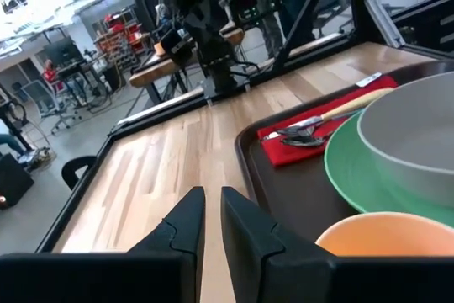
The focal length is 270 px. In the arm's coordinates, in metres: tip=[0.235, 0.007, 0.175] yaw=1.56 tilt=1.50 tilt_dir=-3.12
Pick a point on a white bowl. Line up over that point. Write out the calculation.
White bowl: at (409, 121)
Where the gripper would land: below the image
Error right in the image ≈ 0.205 m
Error up in the image ≈ 0.205 m
Image right, in the arm's axes = (cos(yaw), sin(yaw)) = (cos(1.56), sin(1.56)) = (0.011, 1.000)
Image up, in the arm's axes = (-sin(yaw), cos(yaw)) = (-1.000, 0.011)
Move = error right * image right + error up * image up = 0.205 * (0.011, 1.000) + 0.205 * (-1.000, 0.011) = (-0.203, 0.207) m
Goal = tip + move = (0.235, 0.007) + (-0.203, 0.207) = (0.032, 0.214) m
Distance to move = sqrt((-0.203)^2 + 0.207^2) = 0.290 m
Lined up before the move (within 0.02 m)? 0.290 >= 0.02, so no
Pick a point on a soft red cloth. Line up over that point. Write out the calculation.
Soft red cloth: at (283, 154)
Where the gripper would land: below the image
Error right in the image ≈ 0.073 m
Error up in the image ≈ 0.283 m
Image right, in the arm's axes = (cos(yaw), sin(yaw)) = (cos(1.56), sin(1.56)) = (0.011, 1.000)
Image up, in the arm's axes = (-sin(yaw), cos(yaw)) = (-1.000, 0.011)
Move = error right * image right + error up * image up = 0.073 * (0.011, 1.000) + 0.283 * (-1.000, 0.011) = (-0.282, 0.076) m
Goal = tip + move = (0.235, 0.007) + (-0.282, 0.076) = (-0.047, 0.083) m
Distance to move = sqrt((-0.282)^2 + 0.076^2) = 0.292 m
Lined up before the move (within 0.02 m)? 0.292 >= 0.02, so no
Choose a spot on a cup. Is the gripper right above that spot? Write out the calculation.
Cup: at (386, 234)
Where the gripper would land: below the image
Error right in the image ≈ 0.083 m
Error up in the image ≈ 0.045 m
Image right, in the arm's axes = (cos(yaw), sin(yaw)) = (cos(1.56), sin(1.56)) = (0.011, 1.000)
Image up, in the arm's axes = (-sin(yaw), cos(yaw)) = (-1.000, 0.011)
Move = error right * image right + error up * image up = 0.083 * (0.011, 1.000) + 0.045 * (-1.000, 0.011) = (-0.044, 0.083) m
Goal = tip + move = (0.235, 0.007) + (-0.044, 0.083) = (0.191, 0.090) m
Distance to move = sqrt((-0.044)^2 + 0.083^2) = 0.094 m
Lined up (within 0.02 m)? 0.094 >= 0.02, so no
